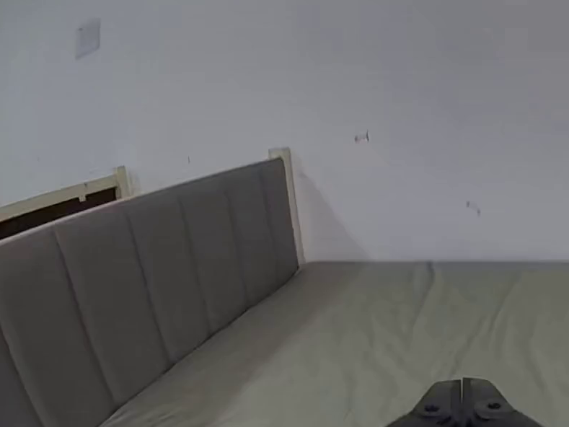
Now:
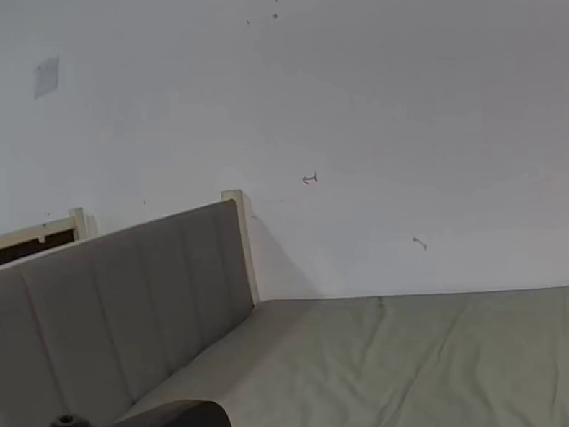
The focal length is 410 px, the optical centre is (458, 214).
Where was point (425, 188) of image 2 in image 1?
[481, 151]
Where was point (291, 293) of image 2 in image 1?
[338, 254]
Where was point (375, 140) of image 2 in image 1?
[430, 99]
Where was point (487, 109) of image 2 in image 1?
[548, 72]
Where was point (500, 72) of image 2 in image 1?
[564, 33]
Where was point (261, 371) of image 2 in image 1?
[305, 335]
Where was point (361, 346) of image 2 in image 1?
[410, 313]
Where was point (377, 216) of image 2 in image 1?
[430, 178]
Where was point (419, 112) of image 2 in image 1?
[477, 71]
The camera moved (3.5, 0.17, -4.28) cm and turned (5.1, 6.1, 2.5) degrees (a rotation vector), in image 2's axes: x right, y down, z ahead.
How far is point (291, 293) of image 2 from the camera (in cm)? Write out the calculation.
In image 1: (338, 254)
Lens distortion: too large to triangulate
Depth by eye ≈ 129.1 cm
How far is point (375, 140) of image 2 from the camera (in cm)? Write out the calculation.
In image 1: (430, 99)
Lens distortion: small
Without the rotation = (430, 99) rotated by (-5.1, -6.1, -2.5) degrees = (382, 139)
Disparity in x = 382 - 375 = 7 px, too small to triangulate
Depth by eye ≈ 121.3 cm
